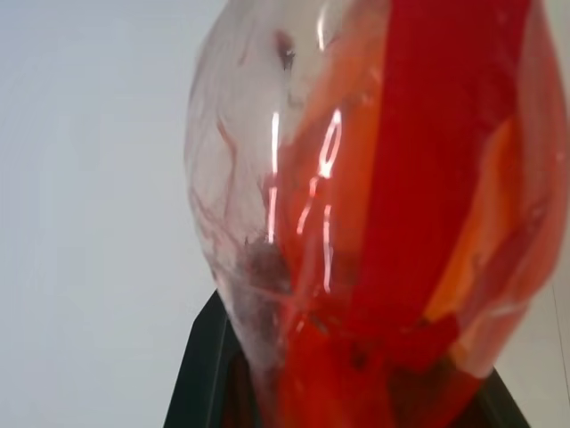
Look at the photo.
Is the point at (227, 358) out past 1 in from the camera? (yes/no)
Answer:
yes
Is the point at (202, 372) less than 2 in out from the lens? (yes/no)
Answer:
no
